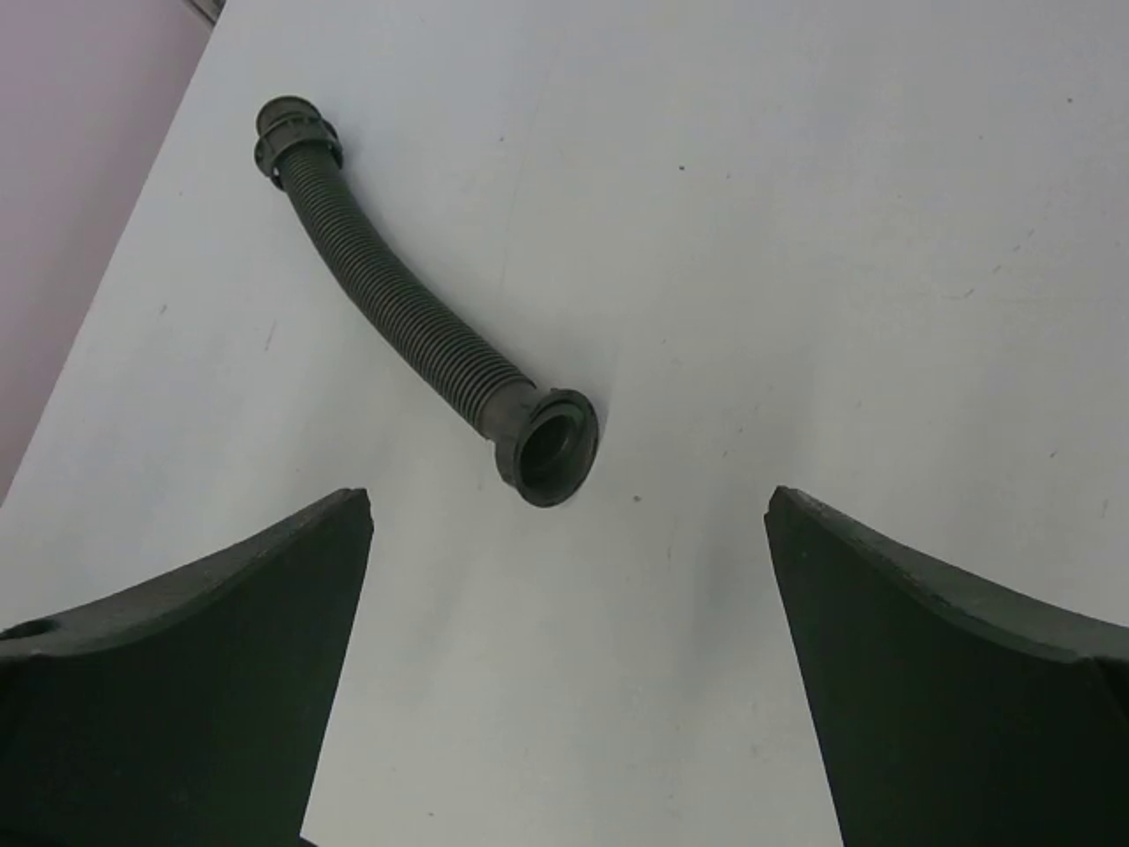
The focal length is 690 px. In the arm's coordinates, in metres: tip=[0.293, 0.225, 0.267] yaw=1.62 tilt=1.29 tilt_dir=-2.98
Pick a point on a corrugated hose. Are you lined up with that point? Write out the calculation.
Corrugated hose: pixel (397, 292)
Going straight down, the gripper lands at: (743, 610)
Gap right in the picture ≈ -0.205 m
Gap up in the picture ≈ 0.217 m
Picture right, in the arm's axes = (cos(yaw), sin(yaw)) = (cos(1.62), sin(1.62)) = (-0.049, 0.999)
Picture up, in the arm's axes = (-sin(yaw), cos(yaw)) = (-0.999, -0.049)
Move = gap right × picture right + gap up × picture up = -0.205 × (-0.049, 0.999) + 0.217 × (-0.999, -0.049) = (-0.207, -0.215) m
Goal = tip + move = (0.293, 0.225) + (-0.207, -0.215) = (0.086, 0.010) m
Distance to move = √((-0.207)² + (-0.215)²) = 0.298 m
Lined up (within 0.02 m)? 0.298 ≥ 0.02, so no
